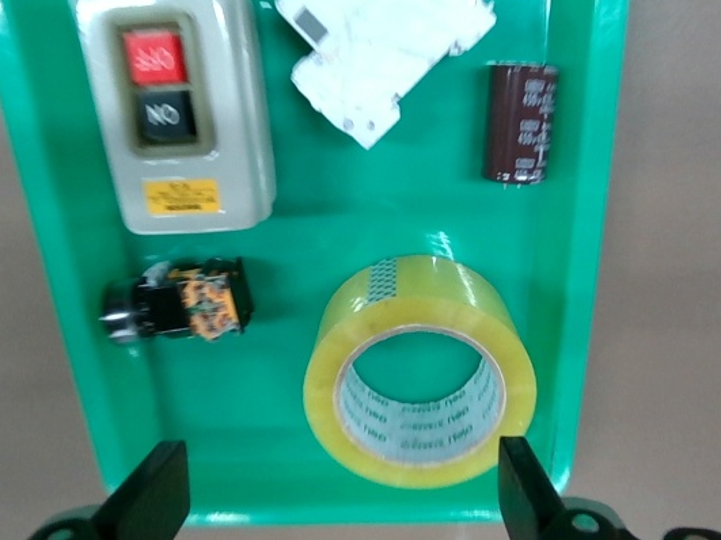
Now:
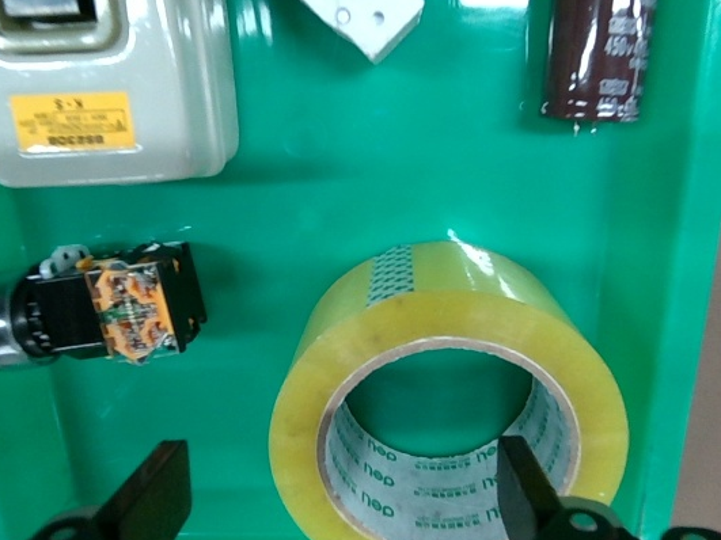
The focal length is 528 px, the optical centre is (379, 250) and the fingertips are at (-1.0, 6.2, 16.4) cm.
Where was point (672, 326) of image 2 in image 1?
[570, 314]
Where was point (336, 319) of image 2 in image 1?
[346, 313]
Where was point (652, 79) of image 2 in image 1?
[553, 154]
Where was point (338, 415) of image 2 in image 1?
[347, 375]
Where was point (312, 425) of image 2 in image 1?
[331, 381]
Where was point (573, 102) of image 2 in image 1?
[500, 173]
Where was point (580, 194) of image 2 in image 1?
[511, 224]
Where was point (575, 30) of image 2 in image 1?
[499, 127]
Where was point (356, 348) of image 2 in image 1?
[359, 331]
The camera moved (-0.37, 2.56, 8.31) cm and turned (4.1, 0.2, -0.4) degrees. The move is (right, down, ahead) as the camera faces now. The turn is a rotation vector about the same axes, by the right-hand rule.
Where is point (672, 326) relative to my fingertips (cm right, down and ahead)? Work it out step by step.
Match in image 1: (570, 314)
Lens distortion: small
Without the rotation = (570, 314) rotated by (-4.1, -0.2, 0.4) degrees = (569, 354)
Parallax in x = 569 - 672 = -103 px
Pixels from centre = 569 - 379 = 190 px
Depth = (focal length * move right - pixels from centre * move ahead) / parallax = (528 * (-0.37) - 190 * 8.31) / (-103) = (-195.36 - 1578.9) / (-103) = -1774.26 / (-103) = 17.2 cm
Right of the camera = (x - centre x) * depth / focal length = (672 - 379) * 17.2 / 528 = 9.5 cm
Down from the camera = (y - centre y) * depth / focal length = (326 - 250) * 17.2 / 528 = 2.5 cm
From the fingertips = (right, down, depth) - fingertips = (9.5, 2.5, 17.2) - (-1.0, 6.2, 16.4) = (10.5, -3.7, 0.8) cm
Is that point where the fingertips would close? no
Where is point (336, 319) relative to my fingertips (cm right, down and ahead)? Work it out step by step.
Match in image 1: (346, 313)
Lens distortion: small
Without the rotation = (346, 313) rotated by (-4.1, -0.2, 0.4) degrees = (343, 351)
Parallax in y = 351 - 319 = 32 px
Pixels from centre = 351 - 250 = 101 px
Depth = (focal length * move down - pixels from centre * move ahead) / parallax = (528 * 2.56 - 101 * 8.31) / 32 = (1351.68 - 839.31) / 32 = 512.37 / 32 = 16.0 cm
Right of the camera = (x - centre x) * depth / focal length = (336 - 379) * 16.0 / 528 = -1.3 cm
Down from the camera = (y - centre y) * depth / focal length = (319 - 250) * 16.0 / 528 = 2.1 cm
From the fingertips = (right, down, depth) - fingertips = (-1.3, 2.1, 16.0) - (-1.0, 6.2, 16.4) = (-0.3, -4.1, -0.4) cm
Is that point where the fingertips would close? no
